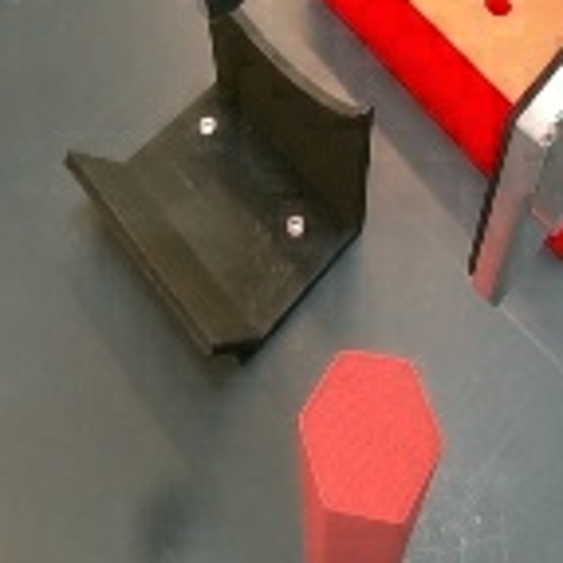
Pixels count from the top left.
- Does the gap between the lens and the dark curved fixture near (230, 214) exceed 70 centimetres?
- nope
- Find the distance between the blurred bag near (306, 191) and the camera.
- not in view
